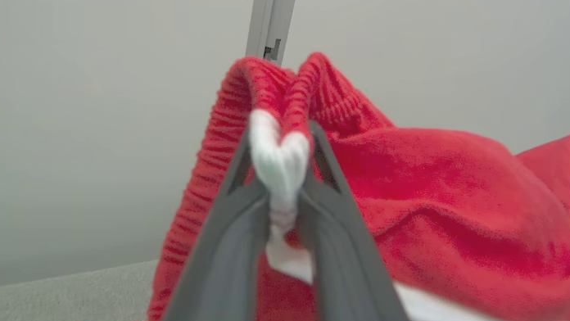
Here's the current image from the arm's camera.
If you measured straight from the point at column 183, row 32 to the point at column 503, row 14 with a ruler, what would you get? (in inches)
22.6 inches

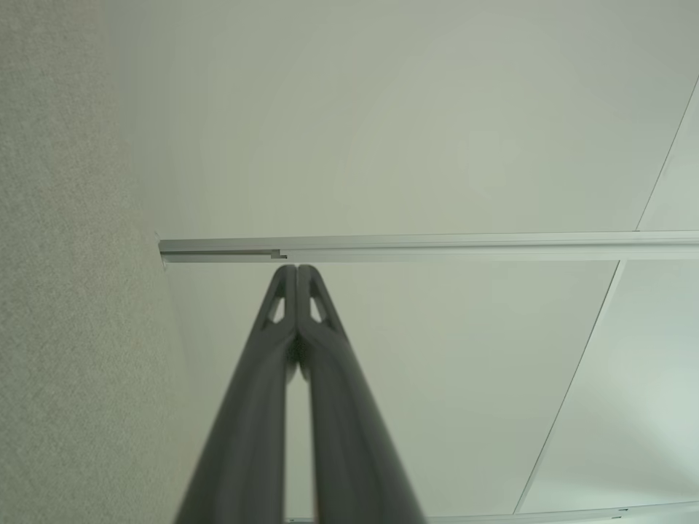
If you measured straight from the point at column 566, row 437 to the point at column 317, row 253 with a ruler, what would you get? (in inches)
37.0 inches

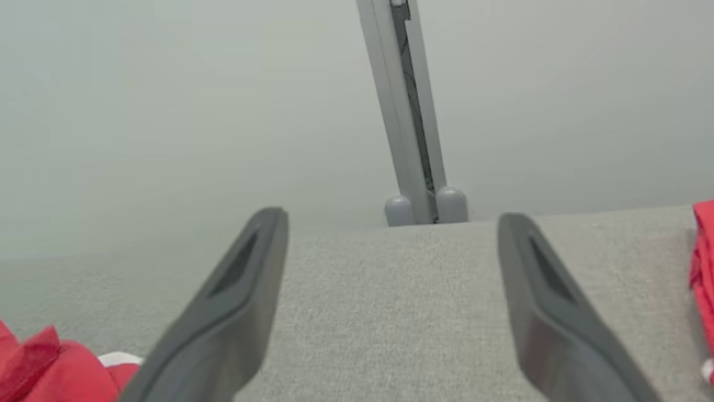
If you measured straight from the point at column 602, row 383 to the point at column 283, row 376 with a ruler, what would you get? (in inches)
9.8 inches

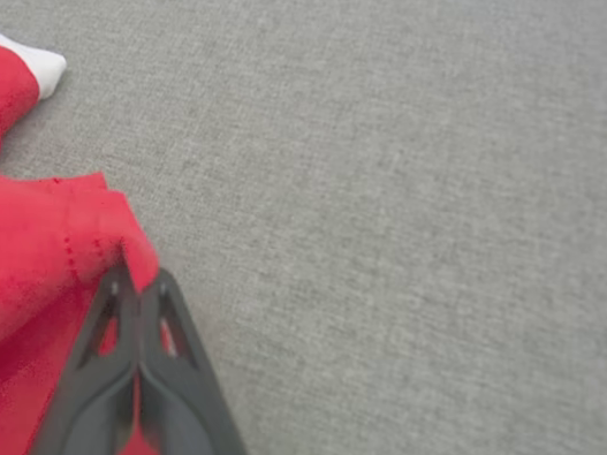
If you measured straight from the point at column 586, row 66 to the point at column 295, row 272 with a ruler, what would you get? (in inches)
5.5 inches

